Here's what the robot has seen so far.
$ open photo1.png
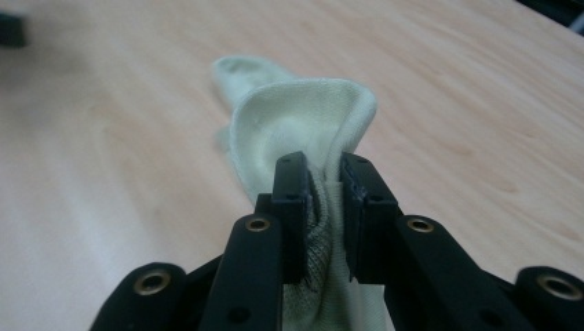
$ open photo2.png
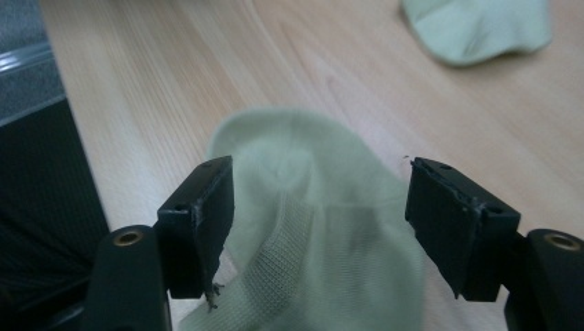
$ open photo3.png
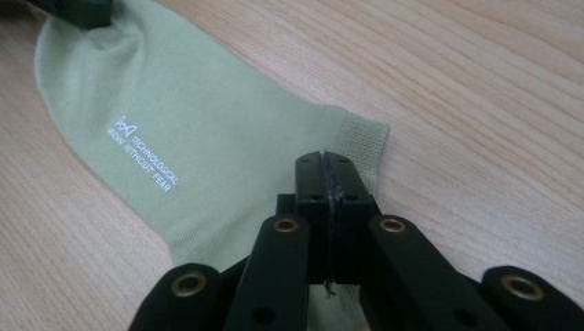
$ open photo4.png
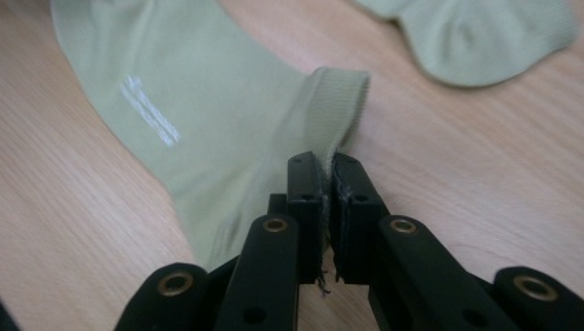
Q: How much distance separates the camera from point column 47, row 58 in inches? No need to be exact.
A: ~6 inches
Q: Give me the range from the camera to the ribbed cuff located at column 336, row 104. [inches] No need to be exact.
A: ~4 inches
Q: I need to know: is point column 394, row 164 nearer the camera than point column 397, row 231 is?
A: No
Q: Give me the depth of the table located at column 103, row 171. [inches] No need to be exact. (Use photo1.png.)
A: ~9 inches
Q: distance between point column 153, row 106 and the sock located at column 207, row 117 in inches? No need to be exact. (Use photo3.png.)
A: ~1 inch
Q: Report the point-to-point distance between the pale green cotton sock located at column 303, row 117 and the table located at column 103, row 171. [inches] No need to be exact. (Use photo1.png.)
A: ~7 inches
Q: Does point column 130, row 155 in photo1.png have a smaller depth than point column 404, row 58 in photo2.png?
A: No
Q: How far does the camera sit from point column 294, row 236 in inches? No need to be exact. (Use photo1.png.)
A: ~3 inches
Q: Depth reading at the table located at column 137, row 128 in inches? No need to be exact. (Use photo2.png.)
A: ~6 inches
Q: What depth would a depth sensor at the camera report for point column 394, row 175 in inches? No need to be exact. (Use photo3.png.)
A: ~5 inches
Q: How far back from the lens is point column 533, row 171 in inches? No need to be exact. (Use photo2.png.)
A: ~5 inches
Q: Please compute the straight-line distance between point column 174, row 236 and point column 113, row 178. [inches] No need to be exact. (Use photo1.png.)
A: ~3 inches
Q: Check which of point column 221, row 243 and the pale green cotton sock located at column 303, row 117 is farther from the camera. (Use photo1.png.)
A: Point column 221, row 243
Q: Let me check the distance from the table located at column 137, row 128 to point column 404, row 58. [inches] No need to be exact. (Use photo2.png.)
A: ~6 inches
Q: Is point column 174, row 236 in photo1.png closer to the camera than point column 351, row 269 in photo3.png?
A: No
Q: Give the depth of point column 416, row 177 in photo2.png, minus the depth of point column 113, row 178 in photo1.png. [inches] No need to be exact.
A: -5 inches
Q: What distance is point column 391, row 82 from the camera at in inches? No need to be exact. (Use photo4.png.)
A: ~5 inches
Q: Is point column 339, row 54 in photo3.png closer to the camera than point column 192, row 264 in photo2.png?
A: No
